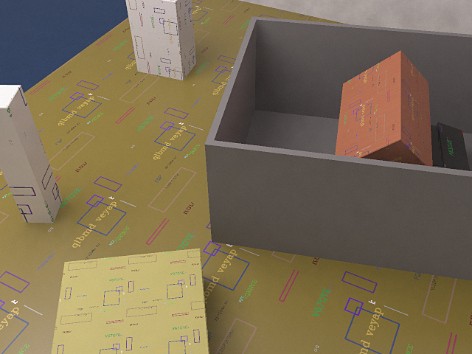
For the log: distance between the box located at (386, 114) and point (142, 142)?
[A] 110.4 centimetres
[B] 39.7 centimetres
[C] 66.2 centimetres

B

Length of the straight line joining point (104, 181) and point (178, 125)?
[A] 9.1 centimetres
[B] 16.5 centimetres
[C] 5.0 centimetres
[D] 2.7 centimetres

B

Distance of the box located at (386, 114) from the lens?
[A] 25.4 centimetres
[B] 16.5 centimetres
[C] 60.0 centimetres
[D] 39.0 centimetres

C

In the actual world, point (236, 37) is how far from point (369, 3)?
[A] 17.8 centimetres
[B] 28.2 centimetres

B

How far is it from point (189, 89) over to point (256, 92)?
[A] 14.3 centimetres
[B] 142.2 centimetres
[C] 30.7 centimetres
[D] 66.1 centimetres

A

point (236, 37) or point (178, 125) nearer to camera
[A] point (178, 125)
[B] point (236, 37)

A

Report the depth value at point (256, 92).
[A] 39.2 centimetres
[B] 85.1 centimetres
[C] 184.6 centimetres

B

